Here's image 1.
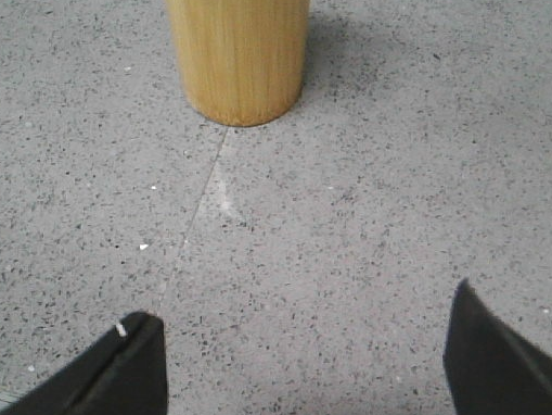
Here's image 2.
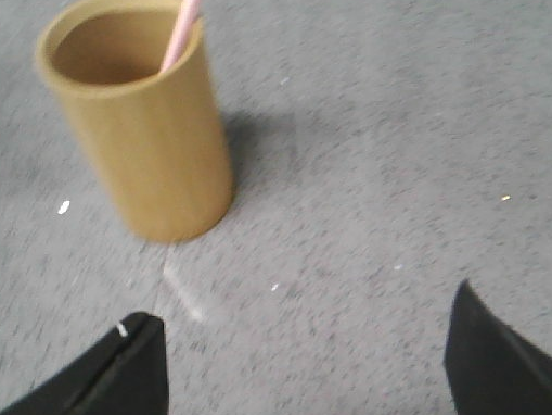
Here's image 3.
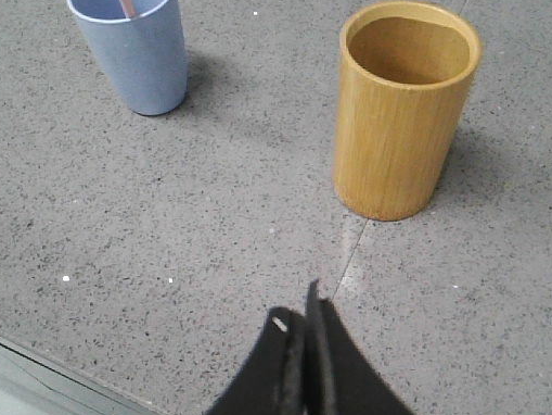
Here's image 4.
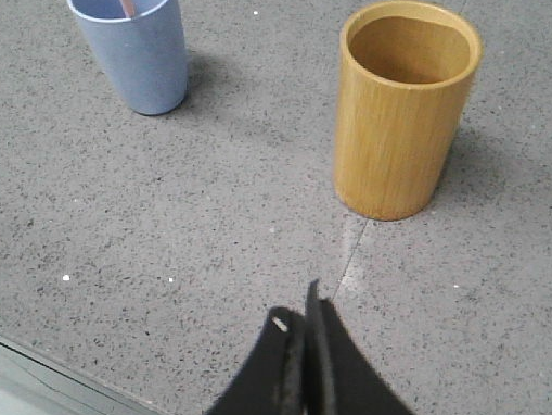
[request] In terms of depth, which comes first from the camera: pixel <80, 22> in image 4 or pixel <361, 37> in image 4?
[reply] Pixel <361, 37> in image 4.
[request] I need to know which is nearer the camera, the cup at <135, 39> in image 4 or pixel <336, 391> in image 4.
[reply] Pixel <336, 391> in image 4.
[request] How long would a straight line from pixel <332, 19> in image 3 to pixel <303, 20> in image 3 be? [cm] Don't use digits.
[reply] Three centimetres.
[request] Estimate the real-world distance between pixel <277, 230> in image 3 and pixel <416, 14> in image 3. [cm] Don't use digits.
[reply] Seventeen centimetres.
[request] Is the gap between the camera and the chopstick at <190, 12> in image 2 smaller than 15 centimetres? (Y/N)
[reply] N.
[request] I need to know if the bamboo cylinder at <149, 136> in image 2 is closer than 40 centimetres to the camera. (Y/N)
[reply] Y.
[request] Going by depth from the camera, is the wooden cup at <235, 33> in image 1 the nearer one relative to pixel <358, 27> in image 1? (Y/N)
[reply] Y.
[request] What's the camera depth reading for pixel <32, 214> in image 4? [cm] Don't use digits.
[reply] Forty-one centimetres.
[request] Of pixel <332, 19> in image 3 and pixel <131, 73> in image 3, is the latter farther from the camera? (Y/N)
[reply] N.
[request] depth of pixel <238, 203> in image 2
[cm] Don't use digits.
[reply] Thirty-seven centimetres.
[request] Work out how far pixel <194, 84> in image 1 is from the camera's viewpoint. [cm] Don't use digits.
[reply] Thirty-two centimetres.
